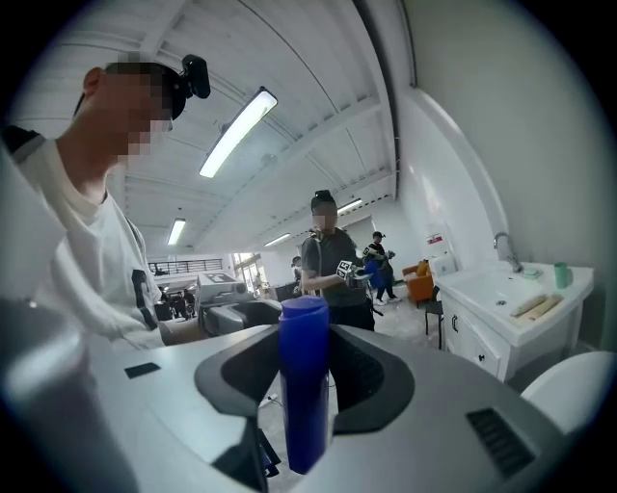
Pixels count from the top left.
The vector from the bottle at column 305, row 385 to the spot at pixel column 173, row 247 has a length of 478cm.
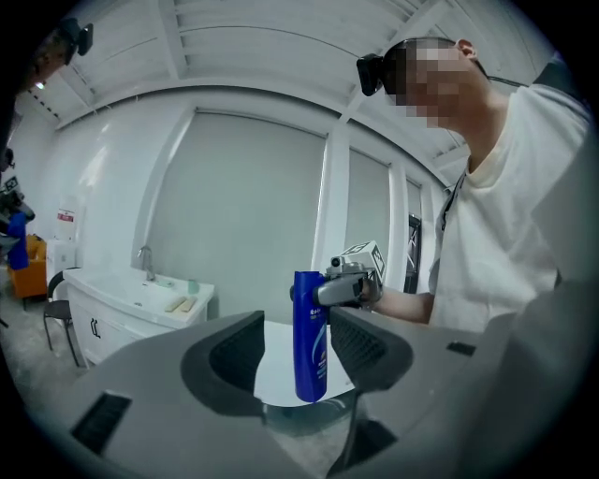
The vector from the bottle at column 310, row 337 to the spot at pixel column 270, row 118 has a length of 193cm.
